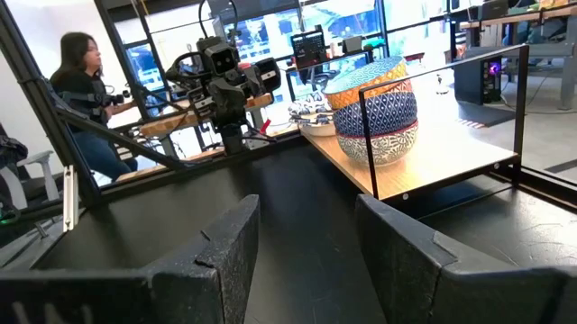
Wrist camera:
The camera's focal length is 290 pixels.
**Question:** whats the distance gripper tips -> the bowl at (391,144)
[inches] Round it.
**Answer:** 13 in

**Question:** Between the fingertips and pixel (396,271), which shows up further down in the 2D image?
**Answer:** pixel (396,271)

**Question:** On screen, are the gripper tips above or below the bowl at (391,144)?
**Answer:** below

